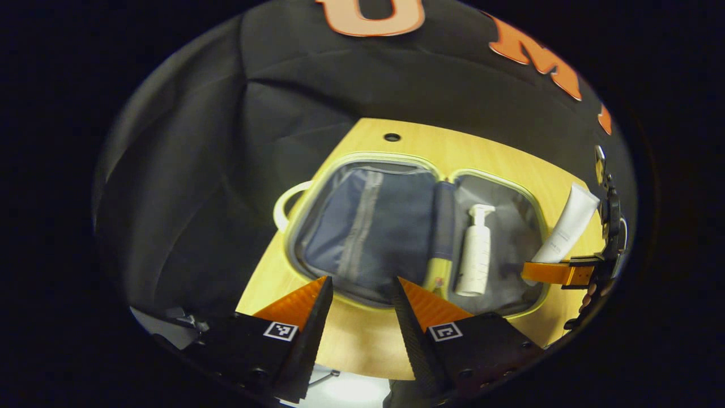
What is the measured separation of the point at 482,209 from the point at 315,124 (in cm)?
67.2

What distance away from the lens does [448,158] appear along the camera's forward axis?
1.548ft

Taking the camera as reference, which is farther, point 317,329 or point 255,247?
point 255,247

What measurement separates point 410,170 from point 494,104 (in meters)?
0.41

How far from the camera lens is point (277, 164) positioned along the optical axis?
0.72 metres

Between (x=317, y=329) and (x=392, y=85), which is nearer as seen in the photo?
(x=317, y=329)

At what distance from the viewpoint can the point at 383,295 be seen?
230 millimetres

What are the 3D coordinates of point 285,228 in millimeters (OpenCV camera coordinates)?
(-125, 40, 279)

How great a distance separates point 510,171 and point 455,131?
0.27 metres

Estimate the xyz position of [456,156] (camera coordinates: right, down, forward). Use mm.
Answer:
(289, -177, 477)

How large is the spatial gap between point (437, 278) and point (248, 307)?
323mm

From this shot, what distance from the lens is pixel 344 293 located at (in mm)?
231

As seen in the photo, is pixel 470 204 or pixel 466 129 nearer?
pixel 470 204

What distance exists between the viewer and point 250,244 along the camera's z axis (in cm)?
78.5

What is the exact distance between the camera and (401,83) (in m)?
0.42

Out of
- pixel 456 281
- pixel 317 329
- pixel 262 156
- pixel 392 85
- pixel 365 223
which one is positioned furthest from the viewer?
pixel 262 156

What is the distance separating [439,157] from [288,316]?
535 mm

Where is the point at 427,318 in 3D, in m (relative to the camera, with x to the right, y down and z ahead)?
(0.037, 0.071, 0.080)

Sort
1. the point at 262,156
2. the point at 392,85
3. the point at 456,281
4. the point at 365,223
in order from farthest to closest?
the point at 262,156 > the point at 392,85 > the point at 365,223 > the point at 456,281

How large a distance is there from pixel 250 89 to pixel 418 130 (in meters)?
0.65

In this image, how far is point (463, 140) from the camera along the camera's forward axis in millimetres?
524

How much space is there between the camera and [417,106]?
49.9 centimetres

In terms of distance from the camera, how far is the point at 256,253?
843 millimetres
